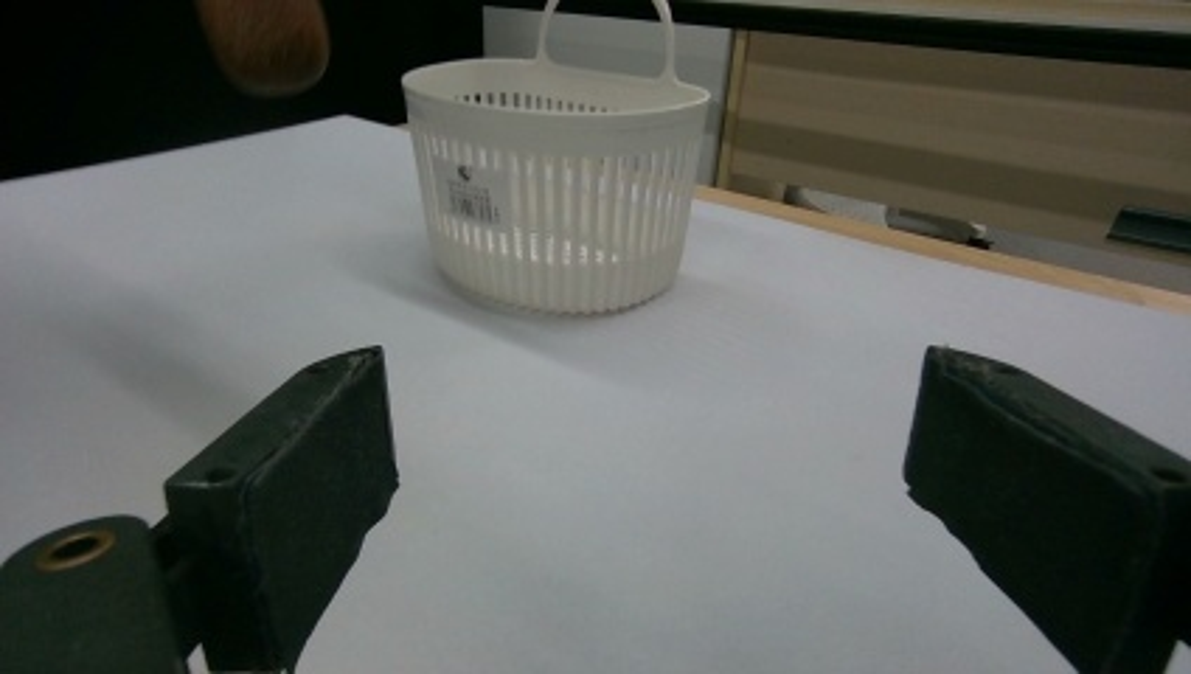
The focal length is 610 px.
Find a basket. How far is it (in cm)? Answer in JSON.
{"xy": [557, 147], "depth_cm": 26.0}
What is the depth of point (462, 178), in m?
0.285
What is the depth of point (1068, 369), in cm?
28.7
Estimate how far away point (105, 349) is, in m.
0.270
